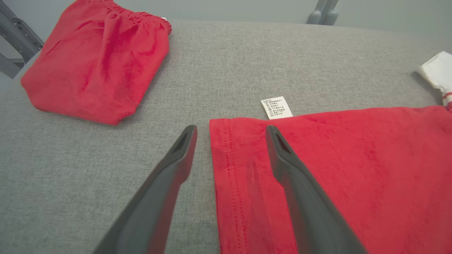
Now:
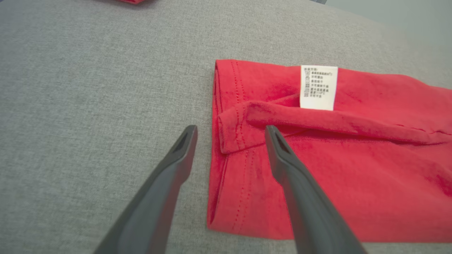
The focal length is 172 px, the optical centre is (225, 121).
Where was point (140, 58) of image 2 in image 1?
hidden
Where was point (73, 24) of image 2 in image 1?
[51, 174]
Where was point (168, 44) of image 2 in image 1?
hidden
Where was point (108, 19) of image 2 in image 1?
[88, 157]
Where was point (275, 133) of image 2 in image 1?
on the gripper
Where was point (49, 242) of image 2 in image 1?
out of view
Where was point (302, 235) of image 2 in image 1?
on the gripper
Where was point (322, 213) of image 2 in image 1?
on the gripper
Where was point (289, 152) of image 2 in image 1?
on the gripper
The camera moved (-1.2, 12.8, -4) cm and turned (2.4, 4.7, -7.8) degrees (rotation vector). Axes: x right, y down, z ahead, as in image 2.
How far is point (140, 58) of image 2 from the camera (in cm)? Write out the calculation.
Match in image 1: hidden, so can't triangulate
Depth by eye: about 15.4 cm
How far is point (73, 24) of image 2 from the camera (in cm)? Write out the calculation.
Match in image 1: (51, 174)
Lens distortion: too large to triangulate
Depth by eye: about 16.6 cm
